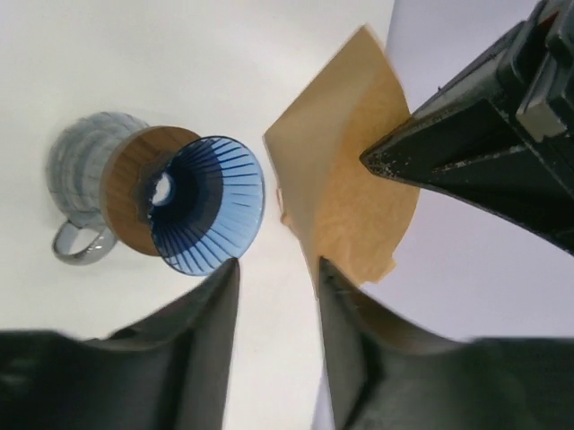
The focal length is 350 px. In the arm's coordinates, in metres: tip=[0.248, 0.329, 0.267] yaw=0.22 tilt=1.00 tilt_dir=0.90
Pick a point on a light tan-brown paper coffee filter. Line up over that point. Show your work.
Light tan-brown paper coffee filter: pixel (319, 175)
Spot straight below the gripper: (112, 203)
Gap right in the picture ≈ 0.031 m
Gap up in the picture ≈ 0.034 m
Picture right, in the arm's axes = (cos(yaw), sin(yaw)) = (cos(0.22), sin(0.22)) = (0.976, 0.218)
Picture up, in the arm's axes = (-sin(yaw), cos(yaw)) = (-0.218, 0.976)
Move = gap right · picture right + gap up · picture up = 0.031 · (0.976, 0.218) + 0.034 · (-0.218, 0.976) = (0.023, 0.040) m
Target = tip + move = (0.248, 0.329) + (0.023, 0.040) = (0.271, 0.369) m
Length of the move = √(0.023² + 0.040²) = 0.046 m
Already lined up (within 0.02 m)? 0.046 ≥ 0.02, so no
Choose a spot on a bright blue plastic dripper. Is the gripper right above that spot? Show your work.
Bright blue plastic dripper: pixel (208, 202)
Spot straight below the gripper: (112, 203)
Gap right in the picture ≈ 0.072 m
Gap up in the picture ≈ -0.012 m
Picture right, in the arm's axes = (cos(yaw), sin(yaw)) = (cos(0.22), sin(0.22)) = (0.976, 0.218)
Picture up, in the arm's axes = (-sin(yaw), cos(yaw)) = (-0.218, 0.976)
Move = gap right · picture right + gap up · picture up = 0.072 · (0.976, 0.218) + (-0.012) · (-0.218, 0.976) = (0.073, 0.004) m
Target = tip + move = (0.248, 0.329) + (0.073, 0.004) = (0.321, 0.333) m
Length of the move = √(0.073² + 0.004²) = 0.073 m
Lined up (within 0.02 m)? 0.073 ≥ 0.02, so no
